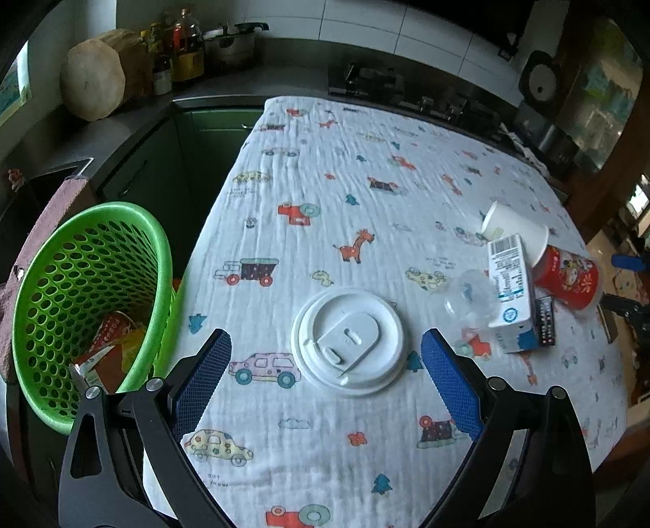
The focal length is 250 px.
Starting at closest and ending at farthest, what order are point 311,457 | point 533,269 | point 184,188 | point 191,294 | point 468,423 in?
point 468,423, point 311,457, point 191,294, point 533,269, point 184,188

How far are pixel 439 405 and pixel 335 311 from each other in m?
0.12

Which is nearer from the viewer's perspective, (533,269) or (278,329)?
(278,329)

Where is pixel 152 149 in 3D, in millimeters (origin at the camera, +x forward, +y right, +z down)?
(470, -443, -285)

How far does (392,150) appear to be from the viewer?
1.250 feet

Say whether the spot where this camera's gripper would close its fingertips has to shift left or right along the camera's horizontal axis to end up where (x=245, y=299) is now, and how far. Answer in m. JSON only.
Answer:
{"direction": "left", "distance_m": 0.068}

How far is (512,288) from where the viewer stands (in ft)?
0.59

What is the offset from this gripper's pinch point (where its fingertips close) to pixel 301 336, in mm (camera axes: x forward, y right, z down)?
(49, -19, 20)

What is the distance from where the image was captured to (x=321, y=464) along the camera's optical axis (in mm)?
135

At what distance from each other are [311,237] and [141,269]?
26.4cm

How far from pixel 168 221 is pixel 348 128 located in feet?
1.81

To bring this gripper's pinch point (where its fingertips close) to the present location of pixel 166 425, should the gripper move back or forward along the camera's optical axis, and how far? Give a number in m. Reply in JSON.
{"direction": "back", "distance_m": 0.082}

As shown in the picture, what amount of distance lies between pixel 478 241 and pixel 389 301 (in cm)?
16.9

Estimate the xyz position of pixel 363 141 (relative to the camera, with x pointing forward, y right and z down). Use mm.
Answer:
(384, 60, -203)

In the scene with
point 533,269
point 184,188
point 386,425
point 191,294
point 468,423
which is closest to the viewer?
point 468,423

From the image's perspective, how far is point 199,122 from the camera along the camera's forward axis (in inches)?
22.07

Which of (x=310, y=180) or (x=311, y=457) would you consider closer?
(x=311, y=457)

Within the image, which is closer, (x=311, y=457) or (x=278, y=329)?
(x=311, y=457)

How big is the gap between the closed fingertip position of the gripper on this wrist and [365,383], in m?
0.07

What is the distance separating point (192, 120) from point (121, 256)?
0.49 meters

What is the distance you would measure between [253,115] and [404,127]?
1.282ft

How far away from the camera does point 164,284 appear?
0.588 feet

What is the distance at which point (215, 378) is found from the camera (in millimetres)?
90

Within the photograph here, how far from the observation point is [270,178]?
29.3 cm

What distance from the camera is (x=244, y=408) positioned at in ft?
0.49

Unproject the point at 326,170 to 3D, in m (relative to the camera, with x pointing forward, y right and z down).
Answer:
(0.319, -0.002, -0.122)

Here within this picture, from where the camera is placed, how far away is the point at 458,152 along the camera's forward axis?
43.9 cm
